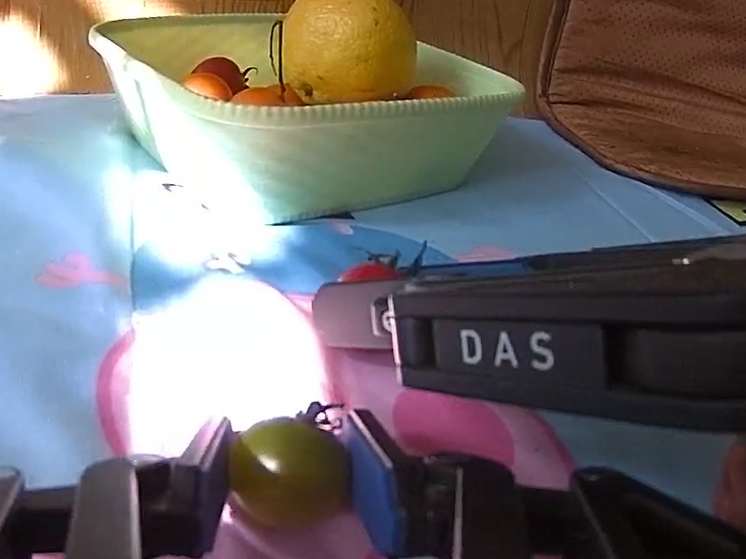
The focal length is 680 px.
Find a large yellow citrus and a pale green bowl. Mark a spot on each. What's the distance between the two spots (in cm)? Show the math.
Large yellow citrus: pixel (349, 46), depth ≈ 28.6 cm
Pale green bowl: pixel (273, 165), depth ≈ 24.6 cm
Offset in the image plane ≈ 6.8 cm
Depth offset = 28.6 - 24.6 = 4.0 cm
Distance = √(offset in the image plane² + depth offset²) = √(6.8² + 4.0²) = 7.9 cm
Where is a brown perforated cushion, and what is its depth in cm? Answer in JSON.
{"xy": [707, 13], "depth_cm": 44.1}
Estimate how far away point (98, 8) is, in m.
0.397
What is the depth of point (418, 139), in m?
0.268
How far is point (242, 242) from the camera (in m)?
0.249
